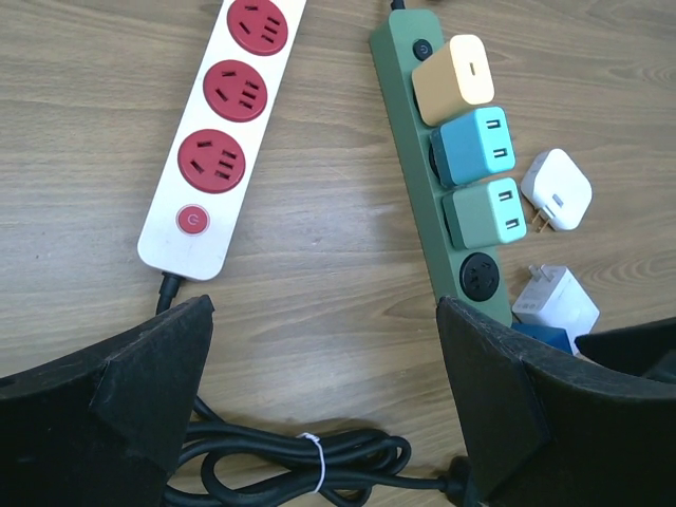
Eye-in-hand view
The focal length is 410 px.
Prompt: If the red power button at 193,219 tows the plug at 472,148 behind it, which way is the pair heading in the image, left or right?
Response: left

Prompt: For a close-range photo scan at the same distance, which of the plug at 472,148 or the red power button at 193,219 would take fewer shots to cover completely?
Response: the red power button

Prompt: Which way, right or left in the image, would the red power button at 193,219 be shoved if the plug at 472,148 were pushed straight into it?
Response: left

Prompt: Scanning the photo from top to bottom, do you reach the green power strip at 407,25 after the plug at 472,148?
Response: no

